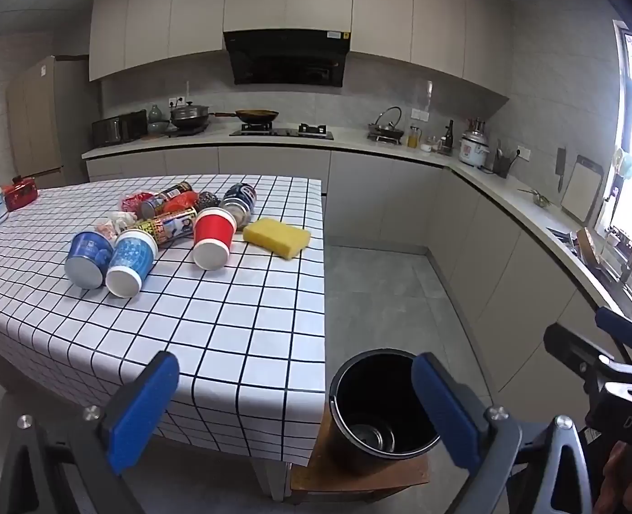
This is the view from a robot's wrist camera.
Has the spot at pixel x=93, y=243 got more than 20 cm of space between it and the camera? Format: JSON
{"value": true}
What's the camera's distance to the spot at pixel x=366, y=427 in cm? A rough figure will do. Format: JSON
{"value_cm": 60}
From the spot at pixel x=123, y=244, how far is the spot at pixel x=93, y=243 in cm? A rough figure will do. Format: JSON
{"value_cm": 5}
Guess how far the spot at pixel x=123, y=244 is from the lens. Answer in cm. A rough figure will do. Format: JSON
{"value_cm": 31}
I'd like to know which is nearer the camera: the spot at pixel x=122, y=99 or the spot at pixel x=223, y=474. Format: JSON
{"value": "spot at pixel x=223, y=474"}
